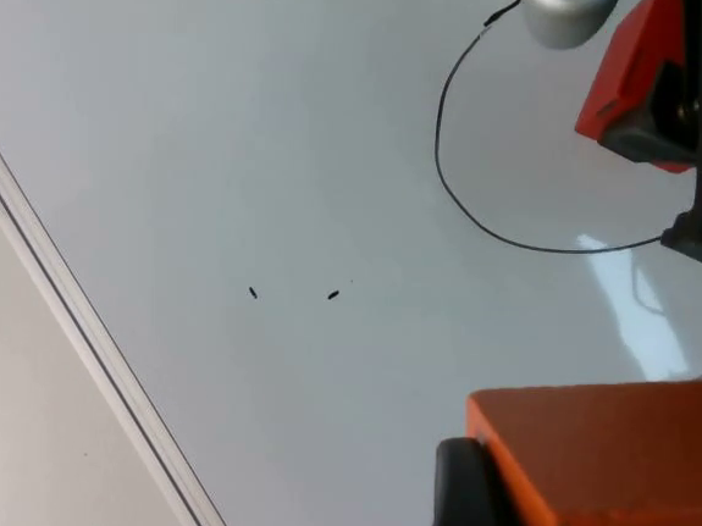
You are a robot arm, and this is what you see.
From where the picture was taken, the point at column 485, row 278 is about 0.35 m away.
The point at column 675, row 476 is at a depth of 0.09 m.
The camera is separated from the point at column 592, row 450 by 0.10 m.
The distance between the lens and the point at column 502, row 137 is 0.35 m.
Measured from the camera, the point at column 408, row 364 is 0.35 m away.
